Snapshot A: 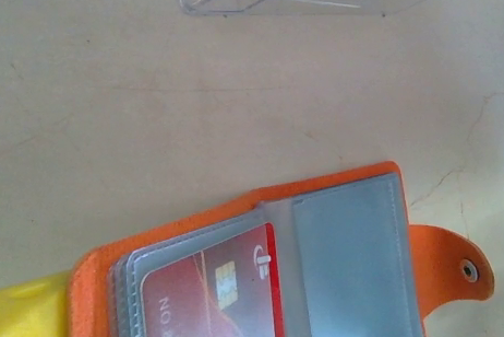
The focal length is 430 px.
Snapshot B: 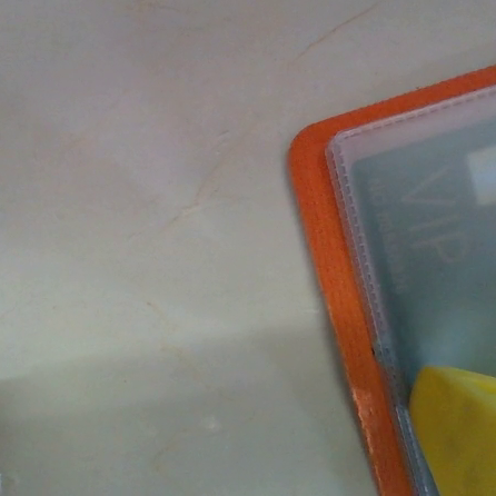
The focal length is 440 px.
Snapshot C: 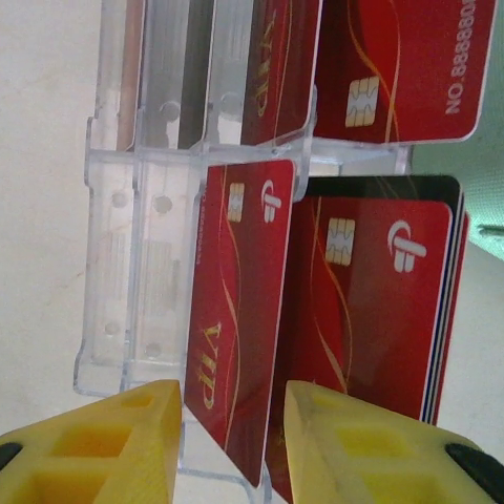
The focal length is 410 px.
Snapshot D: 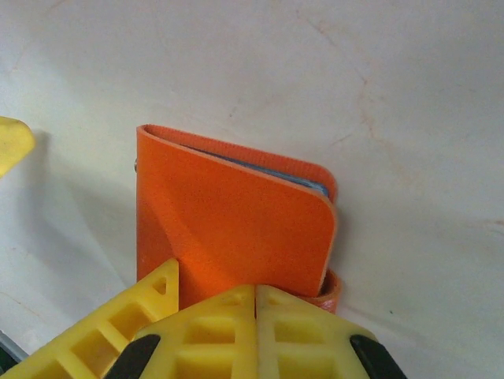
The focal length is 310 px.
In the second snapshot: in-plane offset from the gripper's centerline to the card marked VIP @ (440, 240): right by 2.1 inches, up by 1.2 inches
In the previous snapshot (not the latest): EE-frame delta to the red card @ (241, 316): right by 0.1 inches, up by 0.5 inches, forward by 0.6 inches
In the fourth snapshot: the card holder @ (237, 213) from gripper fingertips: 1.1 inches
